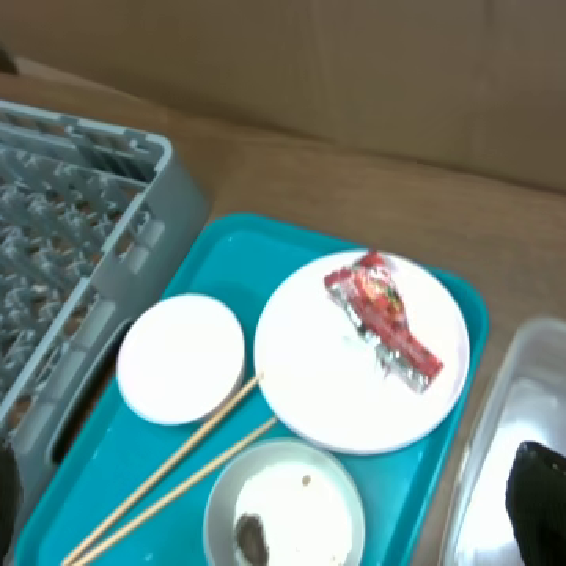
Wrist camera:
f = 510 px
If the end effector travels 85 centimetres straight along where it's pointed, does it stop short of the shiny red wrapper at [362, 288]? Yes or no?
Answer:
no
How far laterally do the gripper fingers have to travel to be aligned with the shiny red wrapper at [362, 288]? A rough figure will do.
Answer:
9 centimetres to the right or so.
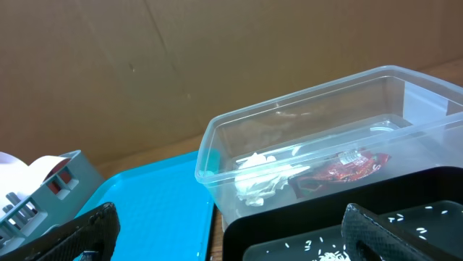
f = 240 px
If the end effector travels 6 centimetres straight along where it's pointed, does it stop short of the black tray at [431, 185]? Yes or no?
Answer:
yes
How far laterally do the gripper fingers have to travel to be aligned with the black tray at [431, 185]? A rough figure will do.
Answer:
22 centimetres to the right or so.
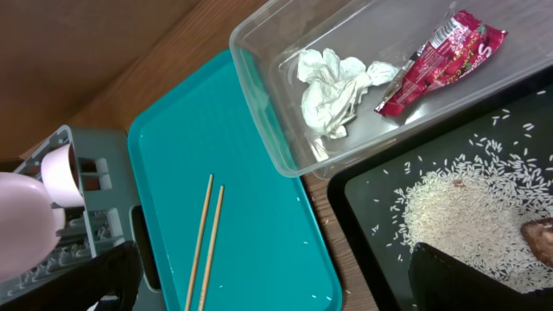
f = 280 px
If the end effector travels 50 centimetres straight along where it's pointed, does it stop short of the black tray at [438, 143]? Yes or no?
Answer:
no
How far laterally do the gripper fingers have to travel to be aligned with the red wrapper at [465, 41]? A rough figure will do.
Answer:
19 centimetres to the right or so.
